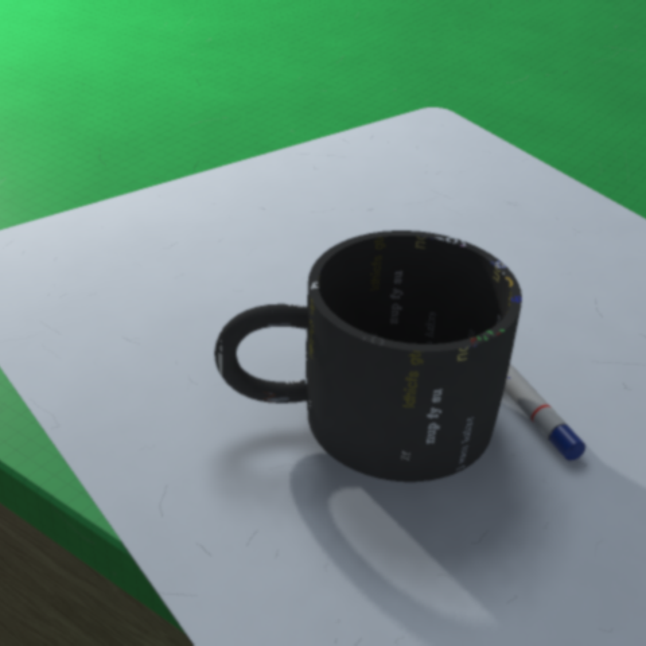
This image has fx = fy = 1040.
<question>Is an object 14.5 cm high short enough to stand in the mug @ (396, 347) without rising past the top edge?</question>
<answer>no</answer>
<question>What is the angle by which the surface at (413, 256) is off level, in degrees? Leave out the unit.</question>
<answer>90</answer>
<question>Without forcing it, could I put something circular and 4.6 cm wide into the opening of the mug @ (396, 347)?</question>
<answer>yes</answer>
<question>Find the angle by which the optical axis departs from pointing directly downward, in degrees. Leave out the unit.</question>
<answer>54</answer>
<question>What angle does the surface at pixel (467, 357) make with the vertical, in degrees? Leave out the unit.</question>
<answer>0</answer>
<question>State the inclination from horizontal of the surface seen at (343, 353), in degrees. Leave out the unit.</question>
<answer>90</answer>
